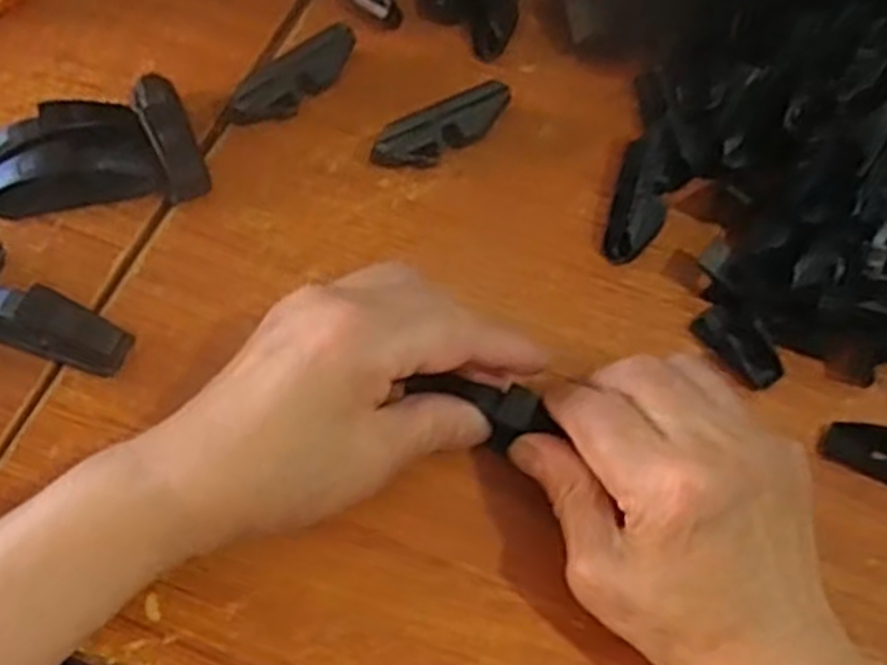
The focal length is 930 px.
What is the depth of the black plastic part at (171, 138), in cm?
41.8
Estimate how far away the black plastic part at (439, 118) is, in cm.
43.1
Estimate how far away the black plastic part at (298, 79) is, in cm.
44.3
